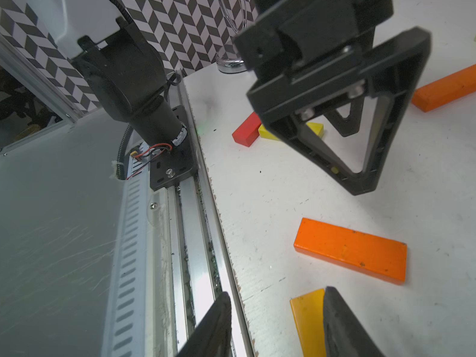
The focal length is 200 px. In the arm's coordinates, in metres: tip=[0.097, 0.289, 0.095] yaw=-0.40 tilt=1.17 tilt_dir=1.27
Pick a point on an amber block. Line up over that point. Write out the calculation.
Amber block: at (308, 322)
Spot straight below the gripper: (290, 327)
Error right in the picture: about 0.014 m
Error up in the picture: about 0.000 m
Picture right, in the arm's axes = (cos(yaw), sin(yaw)) = (cos(-0.40), sin(-0.40)) = (0.921, -0.389)
Picture up, in the arm's axes = (-sin(yaw), cos(yaw)) = (0.389, 0.921)
Move = error right * picture right + error up * picture up = 0.014 * (0.921, -0.389) + 0.000 * (0.389, 0.921) = (0.013, -0.005) m
New position = tip + move = (0.097, 0.289) + (0.013, -0.005) = (0.110, 0.284) m
Length of the move = sqrt(0.013^2 + (-0.005)^2) = 0.014 m
Lined up to begin with (within 0.02 m)? 0.014 < 0.02, so yes
